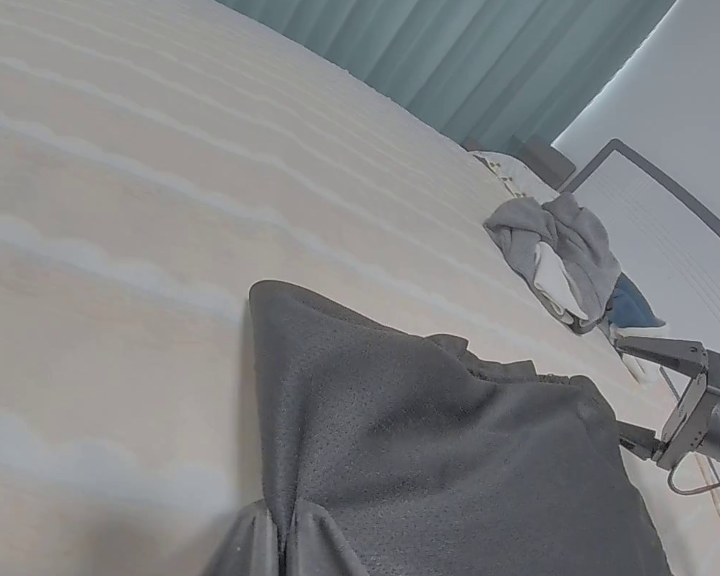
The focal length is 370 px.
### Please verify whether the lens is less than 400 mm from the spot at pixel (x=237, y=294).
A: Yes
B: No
A

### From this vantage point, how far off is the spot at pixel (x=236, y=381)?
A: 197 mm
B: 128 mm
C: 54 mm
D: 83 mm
B

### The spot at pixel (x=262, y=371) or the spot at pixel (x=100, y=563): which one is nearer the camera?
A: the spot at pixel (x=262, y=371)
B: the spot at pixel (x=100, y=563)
B

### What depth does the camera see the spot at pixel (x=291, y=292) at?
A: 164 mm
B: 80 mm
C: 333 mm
A

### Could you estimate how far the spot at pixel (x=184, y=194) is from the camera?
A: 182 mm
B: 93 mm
A

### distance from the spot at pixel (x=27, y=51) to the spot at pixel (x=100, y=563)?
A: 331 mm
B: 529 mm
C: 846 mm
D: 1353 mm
A

